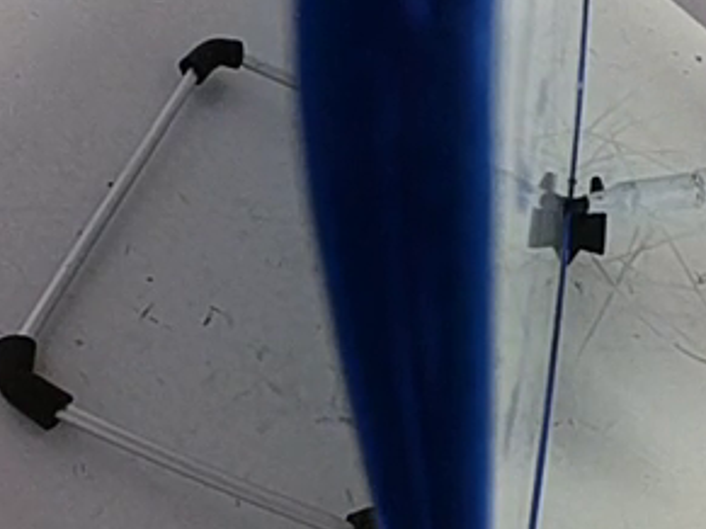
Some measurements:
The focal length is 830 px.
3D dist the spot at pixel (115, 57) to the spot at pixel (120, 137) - 0.038 m
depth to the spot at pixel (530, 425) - 0.261 m
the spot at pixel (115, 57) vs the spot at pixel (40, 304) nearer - The spot at pixel (40, 304)
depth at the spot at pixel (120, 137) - 0.263 m
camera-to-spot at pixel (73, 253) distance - 0.231 m
